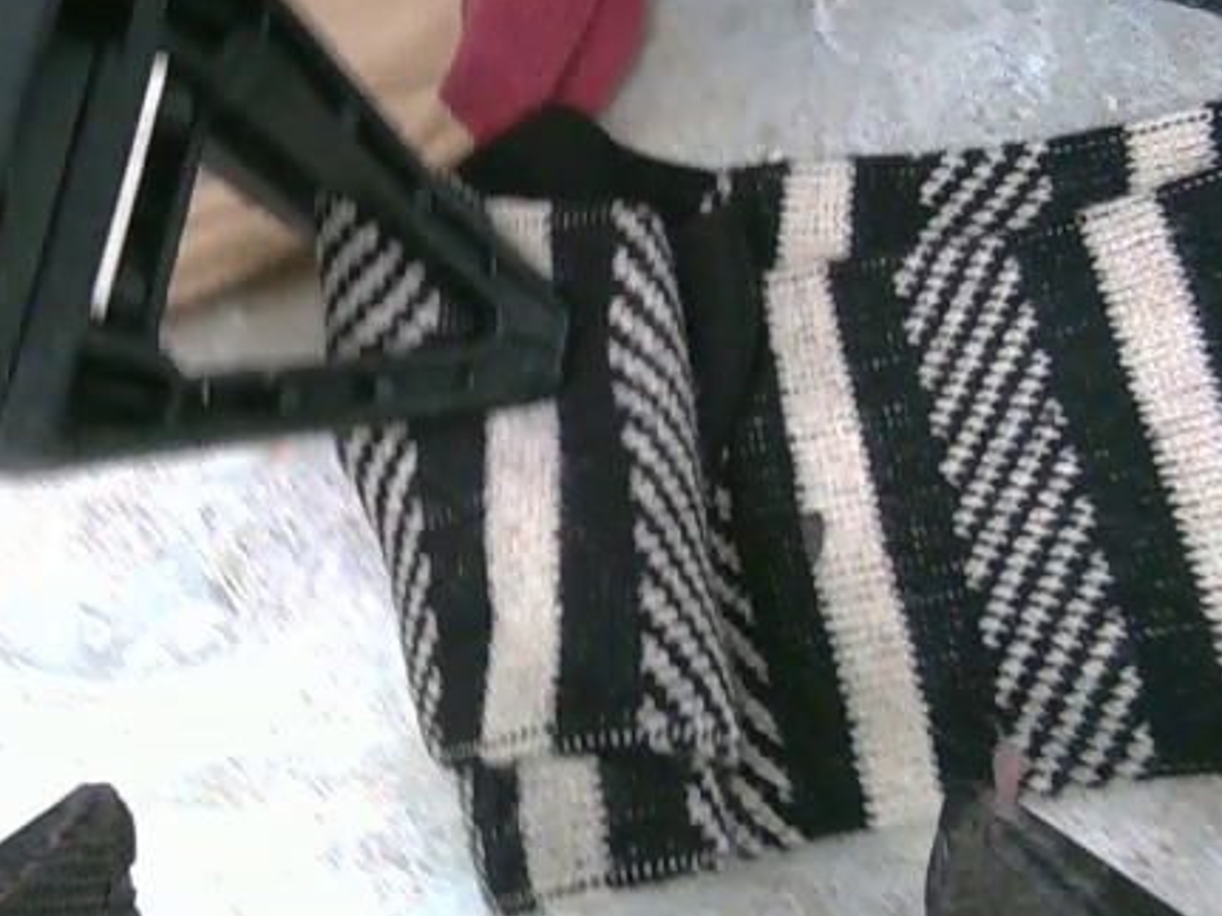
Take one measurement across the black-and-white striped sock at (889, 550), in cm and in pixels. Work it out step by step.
Actual size ≈ 10.2 cm
Edge pixels: (863, 156), (908, 821)
Size in the image = √((908 − 863)² + (821 − 156)²) = 667 px
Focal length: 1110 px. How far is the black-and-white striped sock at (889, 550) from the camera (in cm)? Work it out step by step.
Depth = focal length × actual size / size in the image = 1110 × 10.2 / 667 = 17.0 cm
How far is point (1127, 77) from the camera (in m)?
0.175
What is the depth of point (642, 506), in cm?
14.6
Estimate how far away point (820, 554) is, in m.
0.162
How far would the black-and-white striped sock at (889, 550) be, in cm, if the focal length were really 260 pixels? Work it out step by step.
Depth = focal length × actual size / size in the image = 260 × 10.2 / 667 = 4.0 cm
